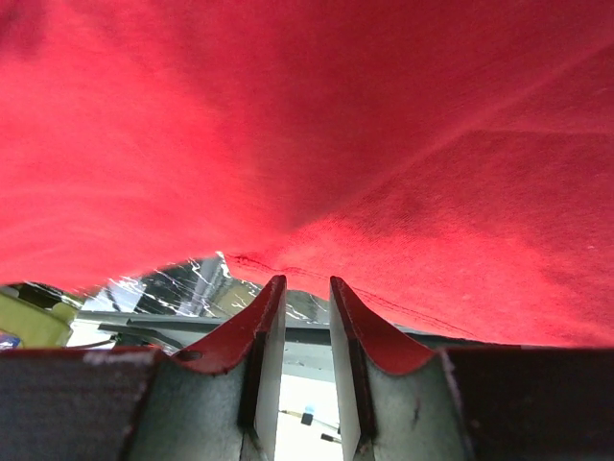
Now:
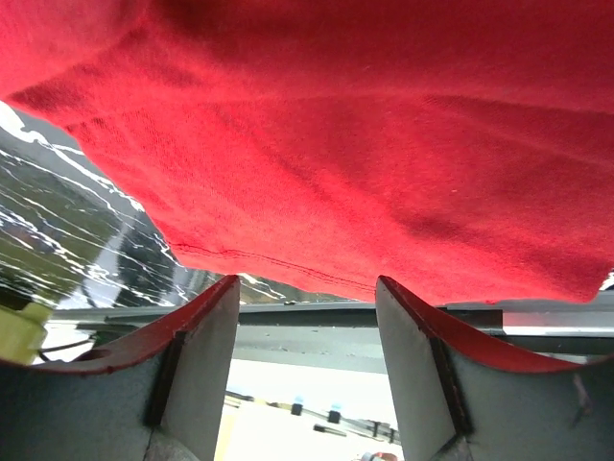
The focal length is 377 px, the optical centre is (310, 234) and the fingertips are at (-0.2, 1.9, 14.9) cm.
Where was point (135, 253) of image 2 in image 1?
[167, 269]
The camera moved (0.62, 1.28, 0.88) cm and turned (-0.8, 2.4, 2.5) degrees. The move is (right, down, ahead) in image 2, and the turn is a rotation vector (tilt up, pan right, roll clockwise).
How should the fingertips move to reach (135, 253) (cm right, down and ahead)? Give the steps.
Match in image 1: (167, 269)
Lens distortion: small
Without the rotation = (167, 269) rotated by (0.8, -2.4, -2.5) degrees = (150, 271)
Shift in y = 271 - 253 = 18 px
Pixels from centre = 271 - 234 = 37 px
Depth = (focal length · move down - pixels from centre · move ahead) / shift = (377 · 1.28 - 37 · 0.88) / 18 = (482.56 - 32.56) / 18 = 450 / 18 = 25.0 cm
Right of the camera = (x - centre x) · depth / focal length = (135 - 310) · 25.0 / 377 = -11.6 cm
Down from the camera = (y - centre y) · depth / focal length = (253 - 234) · 25.0 / 377 = 1.3 cm
From the fingertips = (right, down, depth) - fingertips = (-11.6, 1.3, 25.0) - (-0.2, 1.9, 14.9) = (-11.4, -0.6, 10.1) cm
Between the fingers? no
